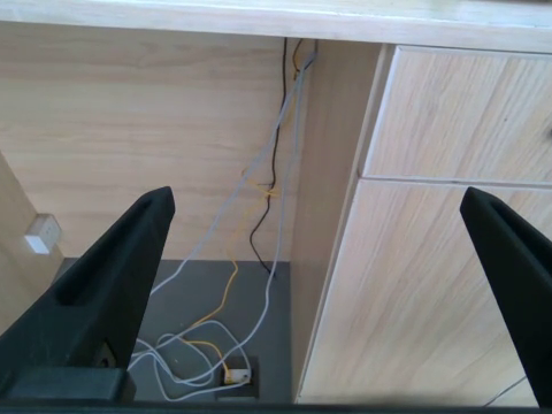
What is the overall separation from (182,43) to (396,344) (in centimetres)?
68.4

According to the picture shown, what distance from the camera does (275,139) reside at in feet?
3.07

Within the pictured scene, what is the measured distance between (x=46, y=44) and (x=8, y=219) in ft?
1.53

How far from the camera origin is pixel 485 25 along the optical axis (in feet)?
0.81

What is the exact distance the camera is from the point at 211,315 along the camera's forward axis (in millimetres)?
1151

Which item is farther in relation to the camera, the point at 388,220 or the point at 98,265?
the point at 388,220

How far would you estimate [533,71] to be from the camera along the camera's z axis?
267 millimetres

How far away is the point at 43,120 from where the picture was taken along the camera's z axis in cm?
93.0

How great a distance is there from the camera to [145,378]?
3.427 feet

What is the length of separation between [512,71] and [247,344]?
0.99 metres

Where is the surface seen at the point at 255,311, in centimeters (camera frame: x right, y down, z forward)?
(-5.8, 31.4, 116.3)

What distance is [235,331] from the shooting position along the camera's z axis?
3.679 ft

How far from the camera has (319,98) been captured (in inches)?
25.57

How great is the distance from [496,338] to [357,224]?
1.192ft

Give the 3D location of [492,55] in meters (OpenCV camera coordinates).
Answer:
(0.147, -0.102, 0.260)

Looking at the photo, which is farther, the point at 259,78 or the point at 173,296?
the point at 173,296

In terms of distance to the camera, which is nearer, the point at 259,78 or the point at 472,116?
the point at 472,116

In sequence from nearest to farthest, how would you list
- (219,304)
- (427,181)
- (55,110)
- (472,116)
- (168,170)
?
(472,116)
(427,181)
(55,110)
(168,170)
(219,304)

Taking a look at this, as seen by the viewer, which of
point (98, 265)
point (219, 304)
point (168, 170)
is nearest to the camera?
point (98, 265)

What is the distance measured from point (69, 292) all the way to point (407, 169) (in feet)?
0.97

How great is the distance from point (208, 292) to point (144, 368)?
266mm

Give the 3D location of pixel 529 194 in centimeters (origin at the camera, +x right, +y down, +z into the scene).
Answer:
(23.6, -1.1, 35.3)

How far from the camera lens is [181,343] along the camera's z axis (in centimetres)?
110.1
